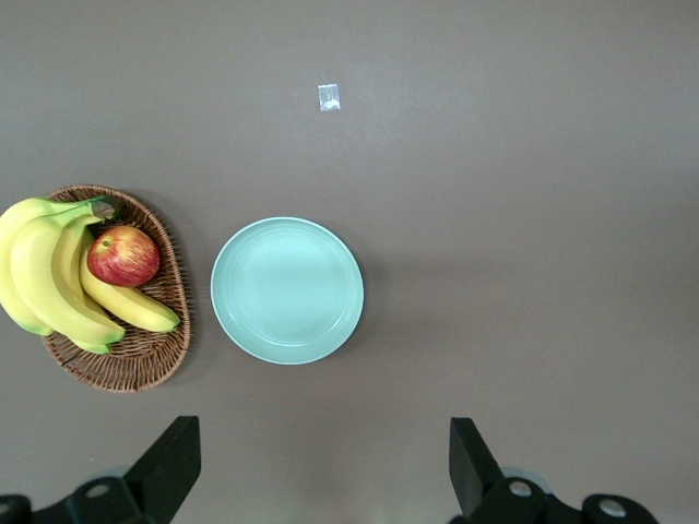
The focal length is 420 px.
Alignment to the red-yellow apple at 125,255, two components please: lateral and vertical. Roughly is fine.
26 centimeters left, then 5 centimeters up
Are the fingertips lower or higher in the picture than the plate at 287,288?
lower
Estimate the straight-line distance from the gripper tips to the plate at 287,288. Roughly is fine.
~41 centimeters
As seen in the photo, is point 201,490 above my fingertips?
no
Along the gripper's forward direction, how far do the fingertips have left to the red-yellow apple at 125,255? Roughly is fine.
~33 centimeters
